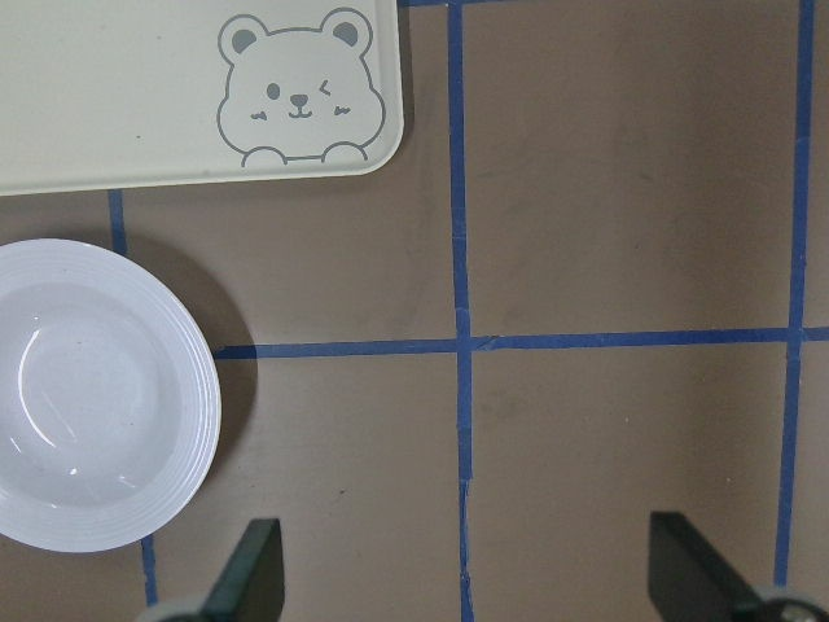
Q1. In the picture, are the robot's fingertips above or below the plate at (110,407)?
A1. Below.

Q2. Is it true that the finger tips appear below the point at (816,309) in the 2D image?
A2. Yes.

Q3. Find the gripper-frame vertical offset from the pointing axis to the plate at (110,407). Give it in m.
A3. 0.038 m down.

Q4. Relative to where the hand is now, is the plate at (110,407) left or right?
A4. Left.

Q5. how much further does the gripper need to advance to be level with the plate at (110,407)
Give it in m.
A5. Around 0.277 m.

